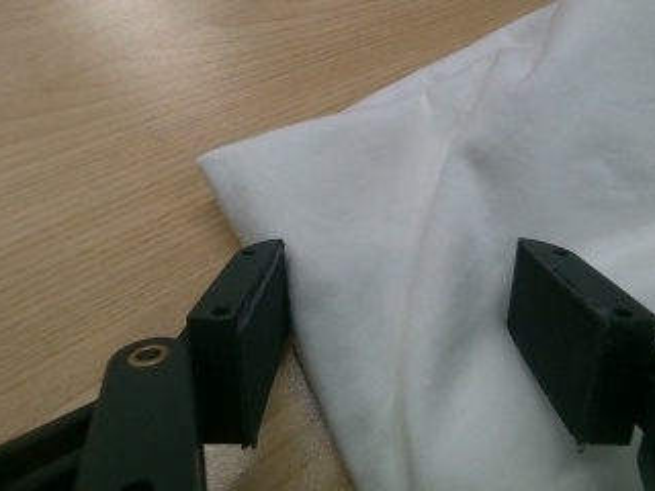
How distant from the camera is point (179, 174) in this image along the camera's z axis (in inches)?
5.30

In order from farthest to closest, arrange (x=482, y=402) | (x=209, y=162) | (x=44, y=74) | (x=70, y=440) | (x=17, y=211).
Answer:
(x=44, y=74), (x=17, y=211), (x=209, y=162), (x=482, y=402), (x=70, y=440)

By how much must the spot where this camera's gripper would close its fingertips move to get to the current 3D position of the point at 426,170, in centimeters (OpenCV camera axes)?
(0.8, -2.8, 0.6)

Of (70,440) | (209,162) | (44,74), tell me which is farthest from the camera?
(44,74)

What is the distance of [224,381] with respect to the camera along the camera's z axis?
7.0 cm

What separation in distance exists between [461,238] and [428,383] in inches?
1.34

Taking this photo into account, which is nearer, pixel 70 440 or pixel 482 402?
pixel 70 440

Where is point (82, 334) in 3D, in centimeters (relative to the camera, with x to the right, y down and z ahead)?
(-5.9, 2.2, 11.2)

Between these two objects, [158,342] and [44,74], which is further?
[44,74]

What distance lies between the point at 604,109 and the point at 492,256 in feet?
0.215

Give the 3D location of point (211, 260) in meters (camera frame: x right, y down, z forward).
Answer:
(-0.030, 0.004, 0.120)

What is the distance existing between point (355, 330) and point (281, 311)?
16 mm

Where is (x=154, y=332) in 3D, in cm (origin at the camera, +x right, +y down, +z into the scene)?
(-4.2, 2.1, 11.1)

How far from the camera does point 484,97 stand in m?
0.129

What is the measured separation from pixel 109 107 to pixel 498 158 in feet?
0.405

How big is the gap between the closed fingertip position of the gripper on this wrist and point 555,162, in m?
0.053

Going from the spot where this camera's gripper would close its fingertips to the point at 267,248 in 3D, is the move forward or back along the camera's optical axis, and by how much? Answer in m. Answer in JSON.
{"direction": "back", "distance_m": 0.020}

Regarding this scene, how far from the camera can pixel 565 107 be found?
0.124 meters

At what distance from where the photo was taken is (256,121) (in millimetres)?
144

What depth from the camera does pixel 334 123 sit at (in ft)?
0.387

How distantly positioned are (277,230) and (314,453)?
0.161 ft

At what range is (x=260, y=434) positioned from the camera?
0.100m

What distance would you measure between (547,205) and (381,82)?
0.072 meters

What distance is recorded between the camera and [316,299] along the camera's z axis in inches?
3.70

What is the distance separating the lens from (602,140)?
120 millimetres

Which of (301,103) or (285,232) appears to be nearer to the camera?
(285,232)

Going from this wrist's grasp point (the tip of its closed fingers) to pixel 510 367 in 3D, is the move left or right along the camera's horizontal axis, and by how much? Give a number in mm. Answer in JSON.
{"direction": "right", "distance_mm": 19}
